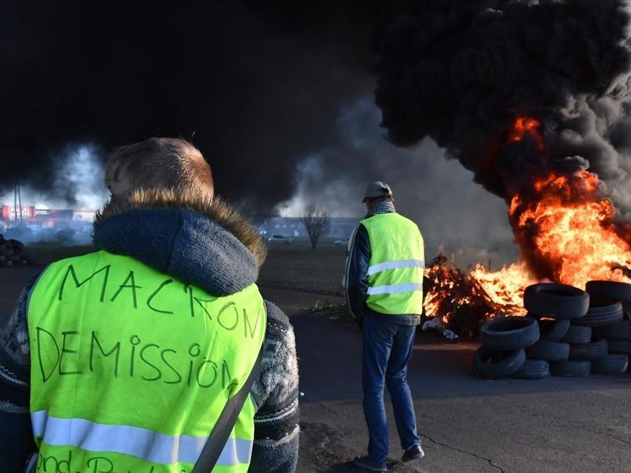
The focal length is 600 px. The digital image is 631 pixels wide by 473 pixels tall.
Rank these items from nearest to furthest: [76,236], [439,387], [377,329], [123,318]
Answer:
[123,318] < [377,329] < [439,387] < [76,236]

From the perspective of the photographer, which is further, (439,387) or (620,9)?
(620,9)

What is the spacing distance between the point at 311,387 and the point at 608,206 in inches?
277

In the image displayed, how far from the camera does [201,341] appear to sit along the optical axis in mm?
1338

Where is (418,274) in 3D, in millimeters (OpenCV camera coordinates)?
(787, 293, 4603)

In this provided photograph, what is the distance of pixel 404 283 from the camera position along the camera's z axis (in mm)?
4486

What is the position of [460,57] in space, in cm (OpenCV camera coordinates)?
(340, -420, 1419)

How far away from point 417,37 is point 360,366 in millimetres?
11047

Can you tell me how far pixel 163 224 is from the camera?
4.35ft

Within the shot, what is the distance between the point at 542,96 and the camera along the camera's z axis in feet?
41.3

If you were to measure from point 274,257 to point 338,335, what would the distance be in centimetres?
2206

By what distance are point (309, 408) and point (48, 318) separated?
15.3 feet

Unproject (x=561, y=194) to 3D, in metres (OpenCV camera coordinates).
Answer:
(4.59, -0.79, 11.23)

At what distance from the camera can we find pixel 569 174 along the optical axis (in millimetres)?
11313

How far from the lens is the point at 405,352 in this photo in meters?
4.49

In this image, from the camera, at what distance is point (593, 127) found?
40.9 feet

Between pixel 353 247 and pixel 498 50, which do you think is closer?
pixel 353 247

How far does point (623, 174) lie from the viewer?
1220cm

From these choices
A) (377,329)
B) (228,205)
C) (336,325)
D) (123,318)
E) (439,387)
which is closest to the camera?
(123,318)

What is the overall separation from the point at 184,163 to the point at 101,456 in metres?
0.73

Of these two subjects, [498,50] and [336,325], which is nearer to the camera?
[336,325]

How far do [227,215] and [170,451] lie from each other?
0.56 m

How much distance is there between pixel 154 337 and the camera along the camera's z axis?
1.30 m
